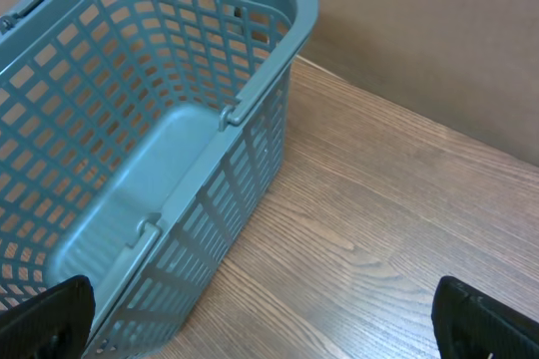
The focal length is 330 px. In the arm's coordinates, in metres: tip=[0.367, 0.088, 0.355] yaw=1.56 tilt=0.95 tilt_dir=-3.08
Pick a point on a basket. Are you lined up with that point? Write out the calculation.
Basket: at (207, 220)
Where the gripper would land if it went straight down: (284, 338)
Gap right in the picture ~ -0.066 m
Gap up in the picture ~ 0.096 m
Picture right, in the arm's axes = (cos(yaw), sin(yaw)) = (cos(1.56), sin(1.56)) = (0.011, 1.000)
Picture up, in the arm's axes = (-sin(yaw), cos(yaw)) = (-1.000, 0.011)
Move = gap right * picture right + gap up * picture up = -0.066 * (0.011, 1.000) + 0.096 * (-1.000, 0.011) = (-0.097, -0.065) m
New position = tip + move = (0.367, 0.088) + (-0.097, -0.065) = (0.270, 0.023) m
Length of the move = sqrt((-0.097)**2 + (-0.065)**2) = 0.117 m
Lined up (within 0.02 m)? 0.117 >= 0.02, so no
